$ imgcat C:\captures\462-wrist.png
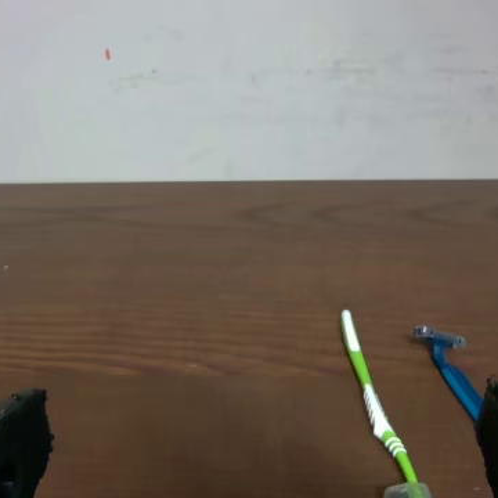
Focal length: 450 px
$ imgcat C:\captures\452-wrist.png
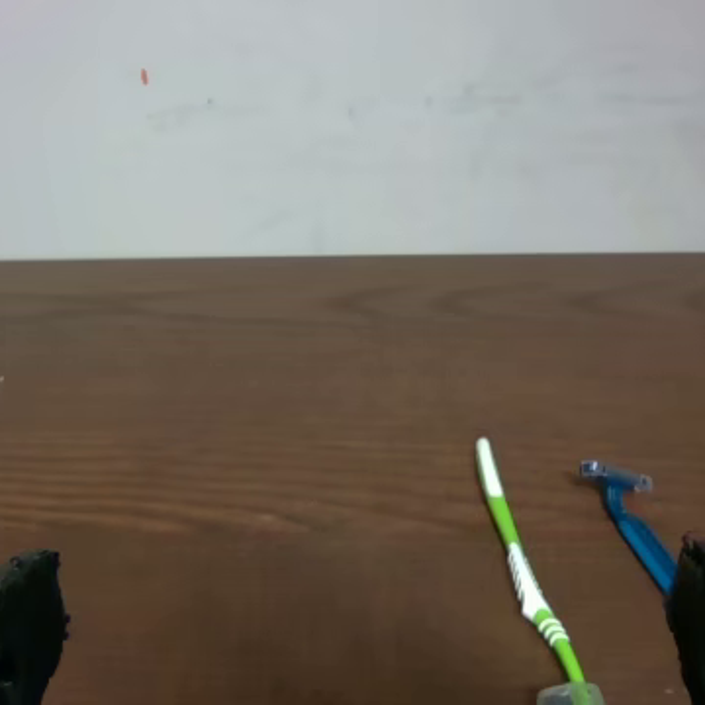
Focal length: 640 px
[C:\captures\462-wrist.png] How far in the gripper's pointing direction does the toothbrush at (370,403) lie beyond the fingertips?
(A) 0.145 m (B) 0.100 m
(A)
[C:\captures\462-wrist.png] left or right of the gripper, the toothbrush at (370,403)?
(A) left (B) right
(B)
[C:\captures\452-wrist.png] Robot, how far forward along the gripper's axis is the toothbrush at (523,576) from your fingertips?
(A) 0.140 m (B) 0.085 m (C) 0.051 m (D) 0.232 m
(A)
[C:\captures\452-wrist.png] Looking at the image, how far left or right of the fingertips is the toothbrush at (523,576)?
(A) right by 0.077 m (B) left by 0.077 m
(A)
